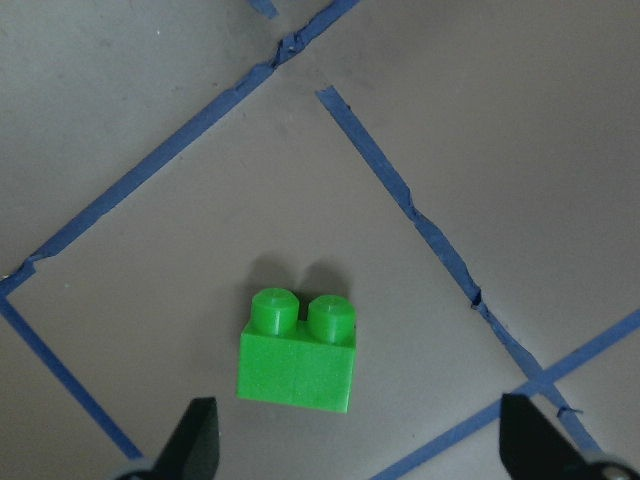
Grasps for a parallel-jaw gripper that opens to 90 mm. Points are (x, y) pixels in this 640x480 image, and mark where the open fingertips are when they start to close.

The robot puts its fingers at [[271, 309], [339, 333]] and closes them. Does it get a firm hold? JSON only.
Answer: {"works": false, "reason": "too_narrow"}

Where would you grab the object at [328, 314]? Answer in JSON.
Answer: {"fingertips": [[230, 328], [372, 346]]}

